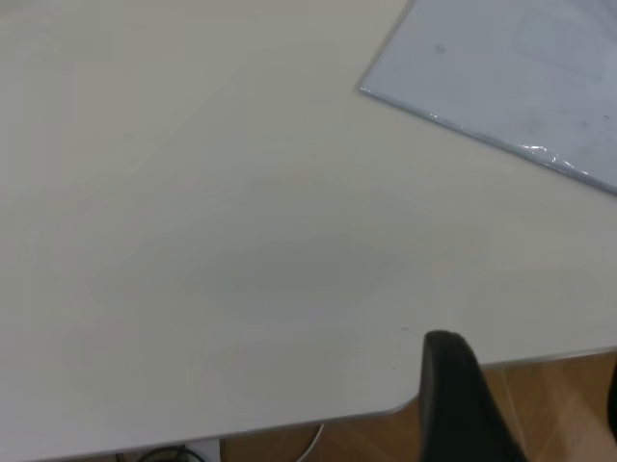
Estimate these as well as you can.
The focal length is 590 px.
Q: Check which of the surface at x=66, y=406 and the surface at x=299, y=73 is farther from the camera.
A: The surface at x=299, y=73.
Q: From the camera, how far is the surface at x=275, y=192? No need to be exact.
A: 534 mm.
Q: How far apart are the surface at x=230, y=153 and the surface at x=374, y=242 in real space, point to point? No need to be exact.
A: 159 mm.
